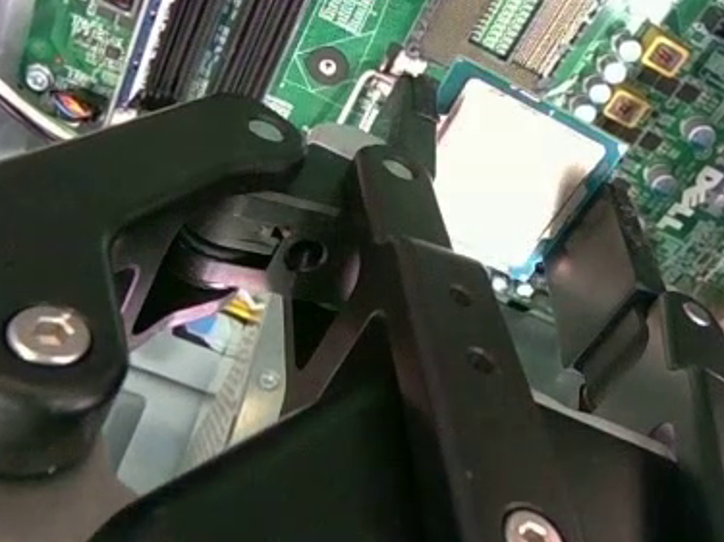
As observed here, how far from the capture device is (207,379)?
320mm

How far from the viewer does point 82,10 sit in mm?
219

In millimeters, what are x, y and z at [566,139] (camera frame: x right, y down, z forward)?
(39, -25, 143)

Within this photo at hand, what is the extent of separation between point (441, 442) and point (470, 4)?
16.3cm

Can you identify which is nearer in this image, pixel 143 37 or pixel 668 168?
pixel 143 37

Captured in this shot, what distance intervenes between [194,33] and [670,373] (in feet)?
0.538

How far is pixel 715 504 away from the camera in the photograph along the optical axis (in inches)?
3.06

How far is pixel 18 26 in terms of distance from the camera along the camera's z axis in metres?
0.232

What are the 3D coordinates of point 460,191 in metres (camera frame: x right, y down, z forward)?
(0.020, -0.016, 0.150)

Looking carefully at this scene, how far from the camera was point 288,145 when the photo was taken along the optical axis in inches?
4.18

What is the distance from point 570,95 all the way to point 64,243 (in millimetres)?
176

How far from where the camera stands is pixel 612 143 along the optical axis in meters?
0.143

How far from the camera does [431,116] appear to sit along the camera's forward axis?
0.443ft

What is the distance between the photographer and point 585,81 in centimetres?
21.5

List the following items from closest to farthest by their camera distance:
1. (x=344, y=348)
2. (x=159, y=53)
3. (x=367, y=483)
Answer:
(x=367, y=483) → (x=344, y=348) → (x=159, y=53)

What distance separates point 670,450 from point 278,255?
58mm

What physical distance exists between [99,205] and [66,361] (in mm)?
22

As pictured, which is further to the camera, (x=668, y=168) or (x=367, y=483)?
(x=668, y=168)

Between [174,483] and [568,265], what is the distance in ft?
0.334

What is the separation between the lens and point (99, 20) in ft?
0.724

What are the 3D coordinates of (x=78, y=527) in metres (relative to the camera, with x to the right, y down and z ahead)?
(-0.023, 0.021, 0.065)

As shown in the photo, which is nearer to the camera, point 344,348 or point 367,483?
point 367,483

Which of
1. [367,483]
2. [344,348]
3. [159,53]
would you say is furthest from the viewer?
[159,53]
